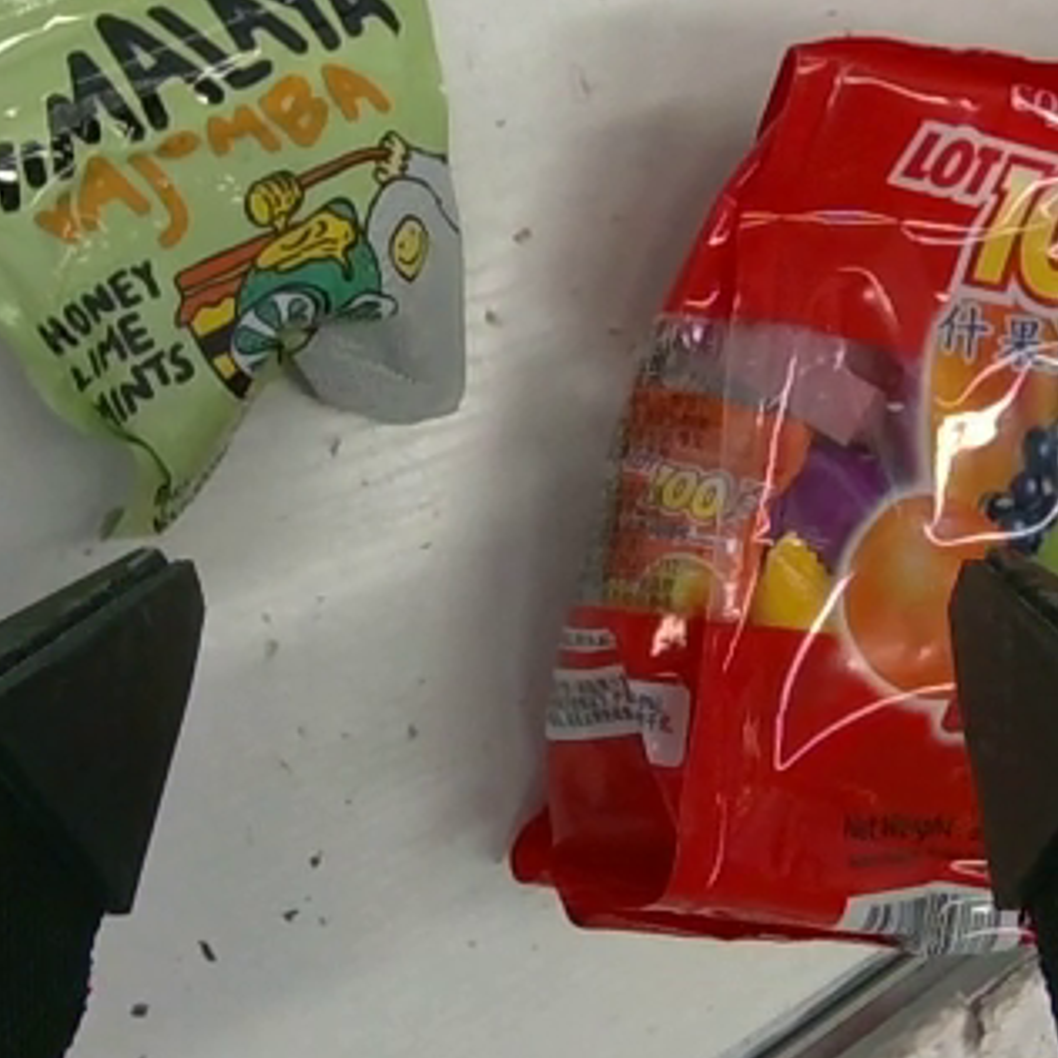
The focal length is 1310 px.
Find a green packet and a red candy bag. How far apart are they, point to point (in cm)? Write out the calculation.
Green packet: pixel (135, 98), depth ≈ 19.5 cm
Red candy bag: pixel (1036, 309), depth ≈ 23.0 cm
Gap across the image ≈ 14.8 cm
Depth gap = 23.0 - 19.5 = 3.5 cm
Distance = √(gap across the image² + depth gap²) = √(14.8² + 3.5²) = 15.2 cm
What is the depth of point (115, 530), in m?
0.201
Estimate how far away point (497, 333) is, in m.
0.237
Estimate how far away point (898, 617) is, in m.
0.224
